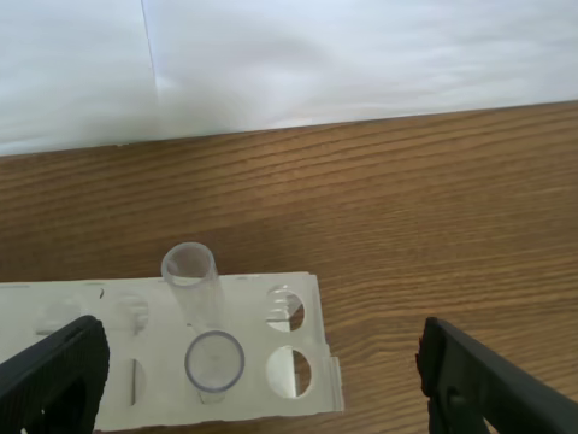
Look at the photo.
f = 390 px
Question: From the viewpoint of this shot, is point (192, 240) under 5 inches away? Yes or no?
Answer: no

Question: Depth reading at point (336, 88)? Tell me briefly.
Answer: Looking through the camera, point (336, 88) is about 11.7 inches away.

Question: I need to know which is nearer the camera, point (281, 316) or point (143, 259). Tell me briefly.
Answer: Of point (143, 259) and point (281, 316), the one nearer the lens is point (281, 316).

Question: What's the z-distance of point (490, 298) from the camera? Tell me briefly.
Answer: The depth of point (490, 298) is 11.0 inches.

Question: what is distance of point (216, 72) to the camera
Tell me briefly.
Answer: Point (216, 72) lies at roughly 10.0 inches from the camera.

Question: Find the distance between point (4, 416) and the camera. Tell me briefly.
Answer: Looking through the camera, point (4, 416) is about 2.3 inches away.

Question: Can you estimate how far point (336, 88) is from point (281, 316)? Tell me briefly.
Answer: Point (281, 316) and point (336, 88) sit about 7.7 inches from each other.

